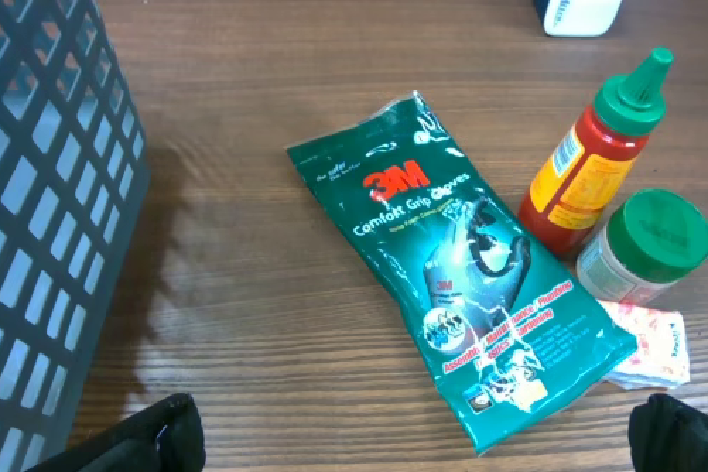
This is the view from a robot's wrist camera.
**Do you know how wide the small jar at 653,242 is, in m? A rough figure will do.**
0.06

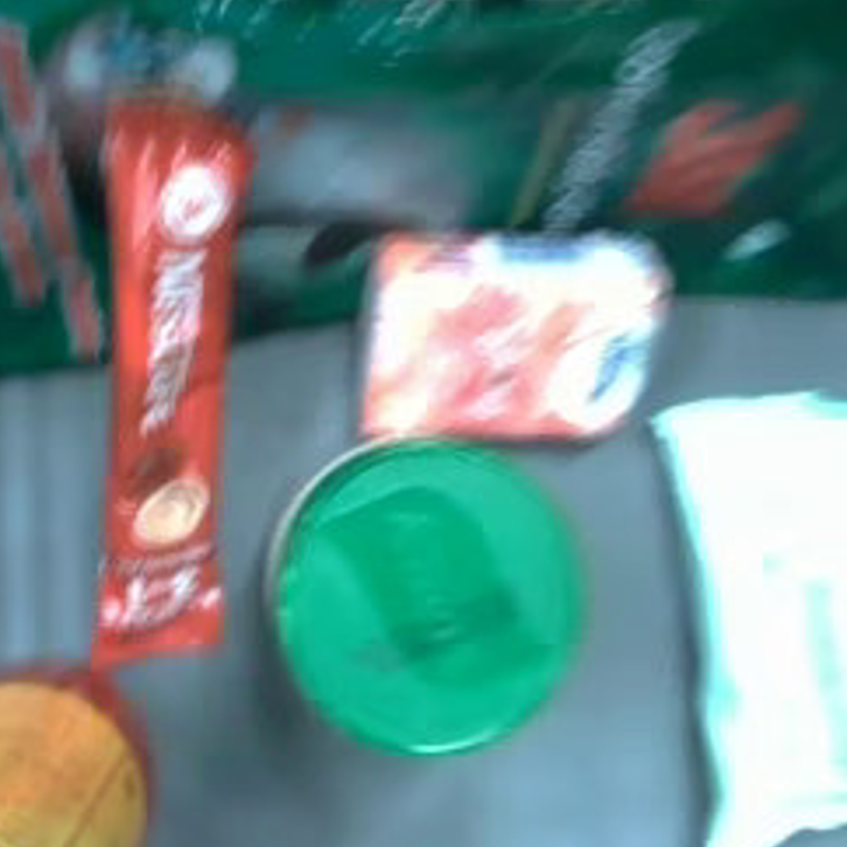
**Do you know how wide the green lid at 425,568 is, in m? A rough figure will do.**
0.06

